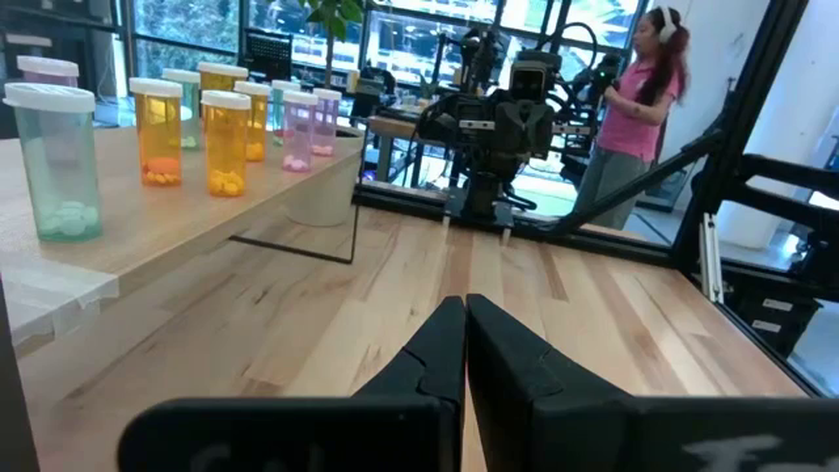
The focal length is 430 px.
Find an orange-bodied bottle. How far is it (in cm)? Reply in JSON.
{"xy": [155, 92], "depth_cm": 24.4}
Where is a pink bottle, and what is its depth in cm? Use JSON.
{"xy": [298, 102], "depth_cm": 33.1}
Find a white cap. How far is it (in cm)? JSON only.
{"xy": [45, 97], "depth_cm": 16.2}
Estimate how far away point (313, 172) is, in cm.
36.2
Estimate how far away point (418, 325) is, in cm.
43.9
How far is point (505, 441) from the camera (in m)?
0.071
